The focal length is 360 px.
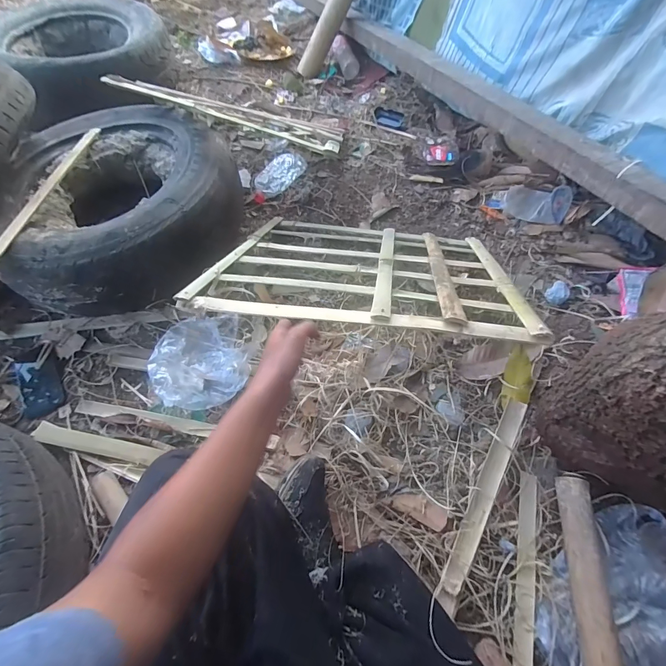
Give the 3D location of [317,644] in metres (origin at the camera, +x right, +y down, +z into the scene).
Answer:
(-0.019, 0.368, 0.426)

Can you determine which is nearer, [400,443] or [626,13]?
[400,443]

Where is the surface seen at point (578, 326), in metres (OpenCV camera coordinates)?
(0.492, -0.014, 0.732)

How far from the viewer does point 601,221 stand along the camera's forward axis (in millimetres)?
835

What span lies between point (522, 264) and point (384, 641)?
0.77 metres

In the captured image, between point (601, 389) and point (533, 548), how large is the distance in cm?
26.4

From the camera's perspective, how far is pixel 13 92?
72.0 centimetres

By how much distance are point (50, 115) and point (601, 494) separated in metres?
1.69

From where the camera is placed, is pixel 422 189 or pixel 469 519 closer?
pixel 469 519

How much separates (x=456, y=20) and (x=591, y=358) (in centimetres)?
111.0

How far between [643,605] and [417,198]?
92.5 centimetres

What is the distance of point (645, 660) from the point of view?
0.49 m

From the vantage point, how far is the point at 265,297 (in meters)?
0.82

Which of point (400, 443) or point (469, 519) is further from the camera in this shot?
point (400, 443)

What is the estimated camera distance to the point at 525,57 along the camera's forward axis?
0.95m

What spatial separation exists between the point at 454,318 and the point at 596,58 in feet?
2.80

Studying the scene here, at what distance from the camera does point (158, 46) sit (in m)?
1.18

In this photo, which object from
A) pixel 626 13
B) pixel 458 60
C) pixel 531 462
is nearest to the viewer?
pixel 531 462

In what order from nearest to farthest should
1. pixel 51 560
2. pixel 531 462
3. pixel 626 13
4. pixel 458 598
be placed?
pixel 51 560, pixel 458 598, pixel 531 462, pixel 626 13

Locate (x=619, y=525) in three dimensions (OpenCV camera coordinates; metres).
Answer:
(0.431, 0.290, 0.554)

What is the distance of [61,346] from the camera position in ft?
2.47

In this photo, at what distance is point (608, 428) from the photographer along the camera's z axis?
0.50 meters

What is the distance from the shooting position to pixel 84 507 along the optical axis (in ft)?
1.93
